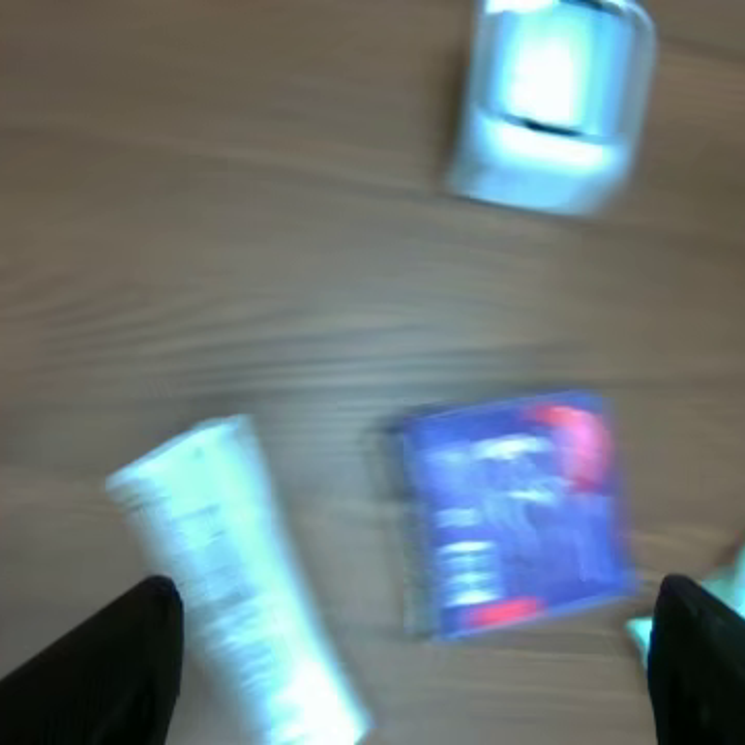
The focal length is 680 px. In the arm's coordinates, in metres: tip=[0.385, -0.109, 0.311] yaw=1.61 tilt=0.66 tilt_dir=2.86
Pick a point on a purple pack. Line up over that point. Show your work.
Purple pack: at (512, 458)
Going straight down, the gripper lands at: (275, 517)
Error right in the picture ≈ 0.127 m
Error up in the picture ≈ 0.035 m
Picture right, in the arm's axes = (cos(yaw), sin(yaw)) = (cos(1.61), sin(1.61)) = (-0.039, 0.999)
Picture up, in the arm's axes = (-sin(yaw), cos(yaw)) = (-0.999, -0.039)
Move = error right * picture right + error up * picture up = 0.127 * (-0.039, 0.999) + 0.035 * (-0.999, -0.039) = (-0.040, 0.126) m
Target = tip + move = (0.385, -0.109) + (-0.040, 0.126) = (0.345, 0.017) m
Distance to move = sqrt((-0.040)^2 + 0.126^2) = 0.132 m
Lined up before moving (within 0.02 m)? 0.132 >= 0.02, so no
